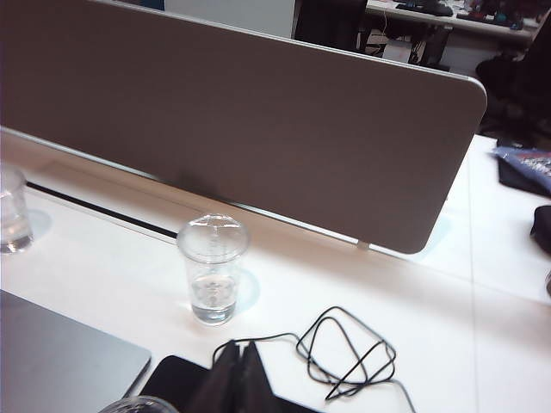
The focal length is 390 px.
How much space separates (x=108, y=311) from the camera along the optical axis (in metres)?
0.58

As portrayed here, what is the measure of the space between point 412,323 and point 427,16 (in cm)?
325.7

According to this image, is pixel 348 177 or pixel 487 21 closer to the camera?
pixel 348 177

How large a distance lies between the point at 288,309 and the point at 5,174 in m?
0.49

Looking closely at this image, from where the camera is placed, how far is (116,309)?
0.58 metres

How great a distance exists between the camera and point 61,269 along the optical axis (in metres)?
0.63

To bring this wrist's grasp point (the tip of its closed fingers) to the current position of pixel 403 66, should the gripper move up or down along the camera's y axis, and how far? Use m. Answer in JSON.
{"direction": "up", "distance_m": 0.226}

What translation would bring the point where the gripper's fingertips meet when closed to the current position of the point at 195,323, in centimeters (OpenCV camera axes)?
(-11.6, 13.6, 48.2)

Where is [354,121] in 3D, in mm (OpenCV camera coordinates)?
(114, -129, 605)

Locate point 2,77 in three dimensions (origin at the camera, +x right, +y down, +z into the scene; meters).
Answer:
(-0.596, -0.273, 0.837)

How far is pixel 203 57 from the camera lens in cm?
63.6

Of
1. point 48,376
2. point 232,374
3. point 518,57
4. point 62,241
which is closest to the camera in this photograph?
point 232,374

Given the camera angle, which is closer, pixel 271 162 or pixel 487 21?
pixel 271 162

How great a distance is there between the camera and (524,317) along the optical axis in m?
0.65

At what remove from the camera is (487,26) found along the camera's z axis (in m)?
3.15

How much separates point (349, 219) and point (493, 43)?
3.36 metres

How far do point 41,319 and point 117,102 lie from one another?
1.373 ft

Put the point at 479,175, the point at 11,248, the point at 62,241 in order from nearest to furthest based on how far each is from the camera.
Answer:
1. the point at 11,248
2. the point at 62,241
3. the point at 479,175

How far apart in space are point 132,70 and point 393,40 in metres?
3.33

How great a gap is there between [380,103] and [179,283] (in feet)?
1.38

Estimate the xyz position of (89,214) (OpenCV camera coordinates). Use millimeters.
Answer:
(-364, 18, 748)

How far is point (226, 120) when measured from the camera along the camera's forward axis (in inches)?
27.08

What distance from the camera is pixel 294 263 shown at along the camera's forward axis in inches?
27.49

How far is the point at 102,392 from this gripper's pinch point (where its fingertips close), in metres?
0.46

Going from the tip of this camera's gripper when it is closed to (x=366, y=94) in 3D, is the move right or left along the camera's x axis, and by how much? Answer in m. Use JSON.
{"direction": "right", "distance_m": 0.135}

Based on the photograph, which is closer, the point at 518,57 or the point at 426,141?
the point at 426,141

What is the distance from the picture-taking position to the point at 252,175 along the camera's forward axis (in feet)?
2.42
